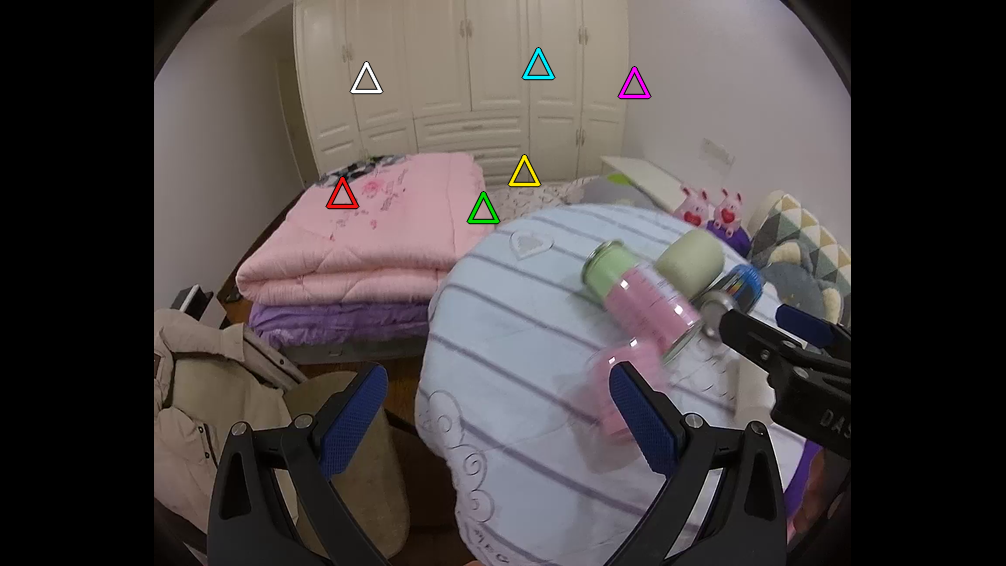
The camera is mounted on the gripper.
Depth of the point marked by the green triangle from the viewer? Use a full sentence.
As far as I can tell, the point marked by the green triangle is 96 centimetres from the camera.
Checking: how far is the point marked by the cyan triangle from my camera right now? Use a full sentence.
Looking through the camera, the point marked by the cyan triangle is about 133 centimetres away.
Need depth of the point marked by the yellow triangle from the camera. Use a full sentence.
The depth of the point marked by the yellow triangle is 189 centimetres.
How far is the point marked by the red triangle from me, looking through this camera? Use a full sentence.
The distance between the lens and the point marked by the red triangle is 98 centimetres.
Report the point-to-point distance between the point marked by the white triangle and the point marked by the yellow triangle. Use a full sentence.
The point marked by the white triangle and the point marked by the yellow triangle are 137 centimetres apart.
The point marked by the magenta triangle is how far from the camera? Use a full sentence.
Measured from the camera, the point marked by the magenta triangle is 136 centimetres away.
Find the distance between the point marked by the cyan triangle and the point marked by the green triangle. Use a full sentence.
The point marked by the green triangle lies at a distance from the point marked by the cyan triangle of about 132 centimetres.
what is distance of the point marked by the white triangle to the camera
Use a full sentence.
The point marked by the white triangle is at a depth of 121 centimetres.
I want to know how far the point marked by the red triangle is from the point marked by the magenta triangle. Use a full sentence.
The 3D distance between the point marked by the red triangle and the point marked by the magenta triangle comes to 206 centimetres.
